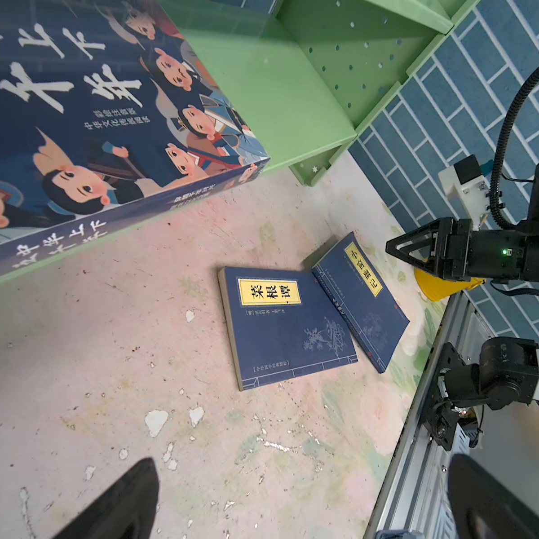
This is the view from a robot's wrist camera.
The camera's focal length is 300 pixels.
What horizontal direction, left or right, takes the navy book located at (x=290, y=339) to the large cartoon book located at (x=63, y=124) in this picture?
Answer: left
Would moving the gripper ahead by 9 centimetres carry its fingertips past the large cartoon book located at (x=63, y=124)? True or false?
Answer: false
For the large cartoon book located at (x=63, y=124) to reach the location of the yellow label located at (x=353, y=253), what distances along the camera's left/right, up/down and forward/back are needed? Answer in cm.
Answer: right: 21.3 centimetres, down: 2.1 centimetres, forward: 34.9 centimetres
compared to the large cartoon book located at (x=63, y=124), is the navy book located at (x=290, y=339) farther from or closer to the camera?
Answer: farther
In the image, is the yellow label down or up with respect to the navy book located at (x=290, y=339)?
Answer: up
